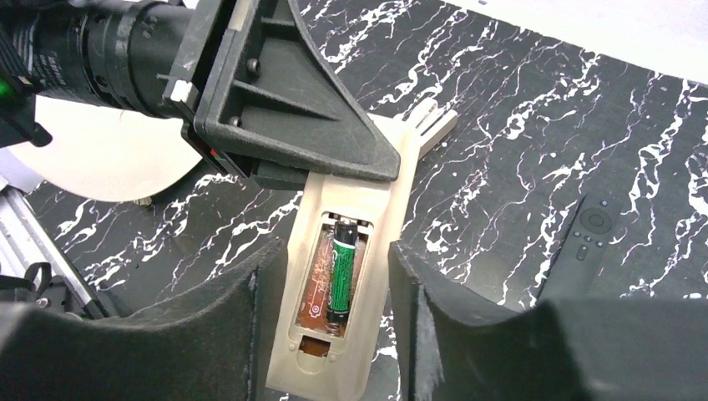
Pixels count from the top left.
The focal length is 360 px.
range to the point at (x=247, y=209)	49.7 centimetres
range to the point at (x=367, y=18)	63.8 centimetres
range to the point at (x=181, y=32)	16.9 centimetres
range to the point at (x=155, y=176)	48.7 centimetres
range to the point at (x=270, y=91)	16.5 centimetres
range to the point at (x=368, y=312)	15.2 centimetres
